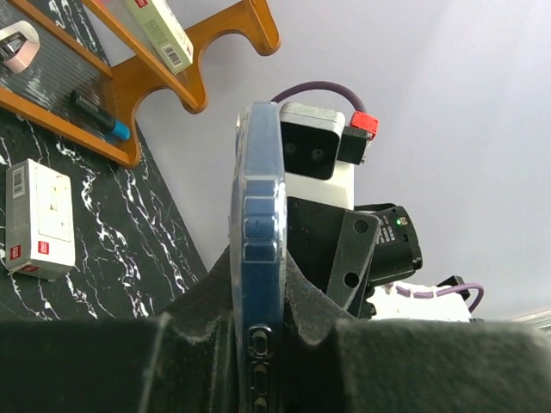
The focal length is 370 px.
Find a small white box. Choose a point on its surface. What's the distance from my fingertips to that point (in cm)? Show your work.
Where the fingertips would meet: at (258, 254), depth ≈ 14.9 cm
Small white box: at (40, 219), depth ≈ 36.6 cm
Ahead = object depth - fingertip depth = 36.6 - 14.9 = 21.7 cm
Right of the fingertips ≈ -22.0 cm
Down from the fingertips ≈ -0.8 cm
Straight-line distance = √(ahead² + right² + down²) = √(21.7² + (-22.0)² + (-0.8)²) = 30.9 cm
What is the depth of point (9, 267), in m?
0.348
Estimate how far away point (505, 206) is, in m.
0.701
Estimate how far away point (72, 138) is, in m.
0.480
